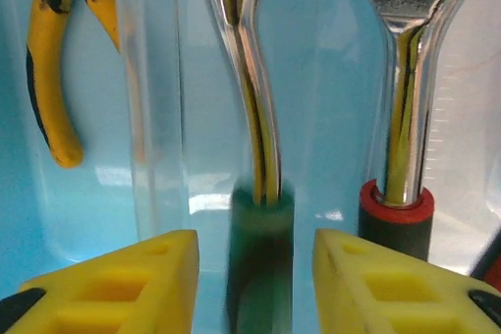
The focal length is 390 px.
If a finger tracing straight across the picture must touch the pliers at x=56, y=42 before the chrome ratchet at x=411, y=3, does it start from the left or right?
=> left
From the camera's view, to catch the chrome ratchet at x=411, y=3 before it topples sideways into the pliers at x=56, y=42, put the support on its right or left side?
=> left
